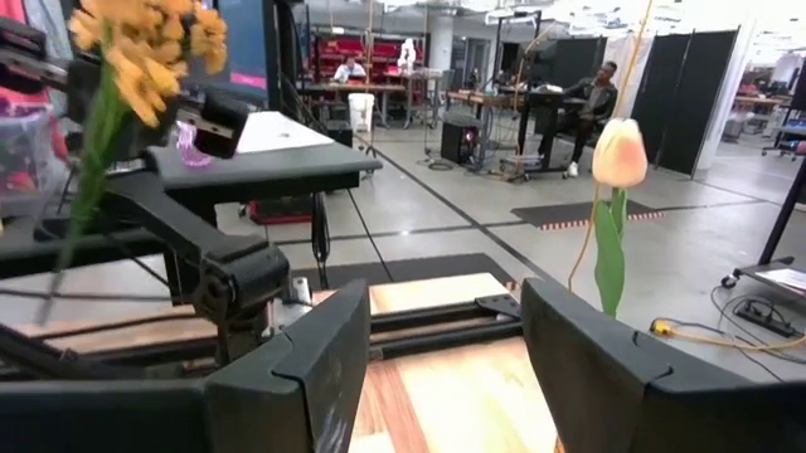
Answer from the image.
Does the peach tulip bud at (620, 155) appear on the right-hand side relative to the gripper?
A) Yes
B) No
A
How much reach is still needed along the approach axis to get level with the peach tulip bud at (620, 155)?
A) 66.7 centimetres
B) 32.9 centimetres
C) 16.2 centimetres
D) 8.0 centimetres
C
